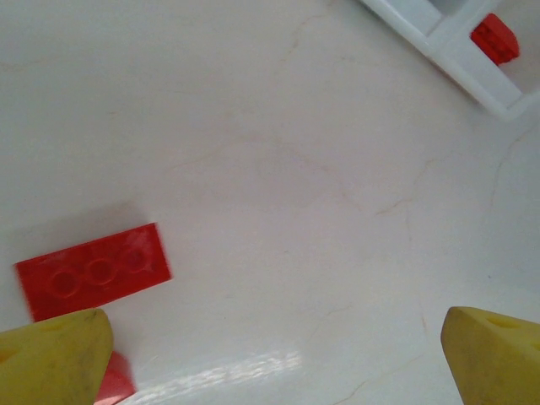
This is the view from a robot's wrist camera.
- Estimate the distance between the camera and the flat red brick. (Unit: cm) Roughly is fine. Answer in a sentence.
- In this image, the depth of the flat red brick is roughly 16 cm.
- In this image, is the flat red brick narrower than 1 cm? Write 1 for yes and 0 for no.
- 0
